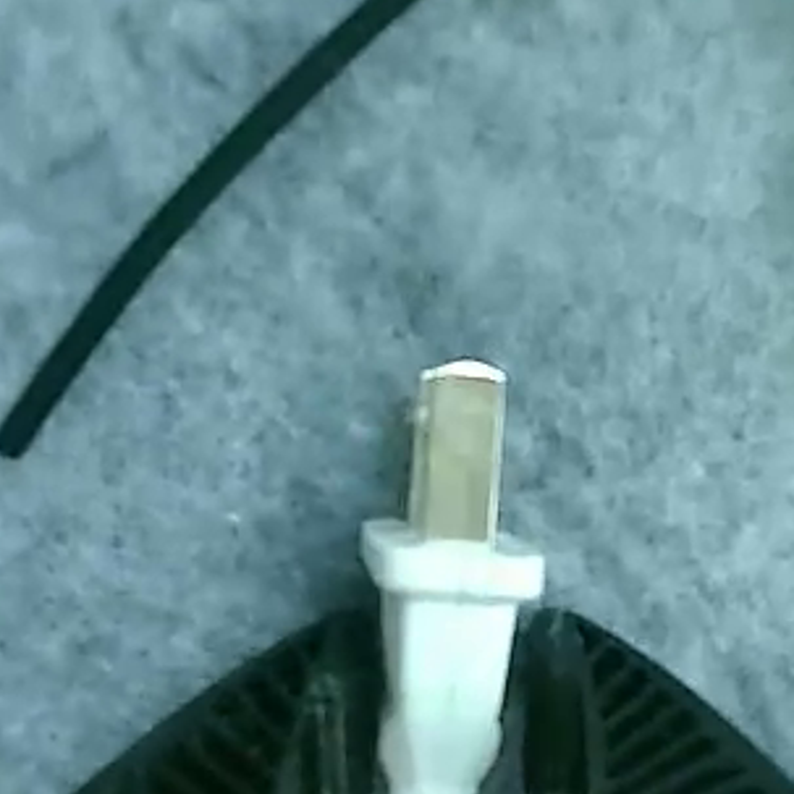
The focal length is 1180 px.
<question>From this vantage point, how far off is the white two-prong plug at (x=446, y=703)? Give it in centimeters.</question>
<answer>The depth is 10.6 centimeters.</answer>
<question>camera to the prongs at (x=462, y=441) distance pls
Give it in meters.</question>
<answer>Roughly 0.106 meters from the viewpoint.</answer>
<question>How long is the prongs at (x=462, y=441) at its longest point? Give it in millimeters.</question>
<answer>It comes to about 16 millimeters.</answer>
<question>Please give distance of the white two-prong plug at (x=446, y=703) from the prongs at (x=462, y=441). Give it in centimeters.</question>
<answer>2.4 centimeters or so.</answer>
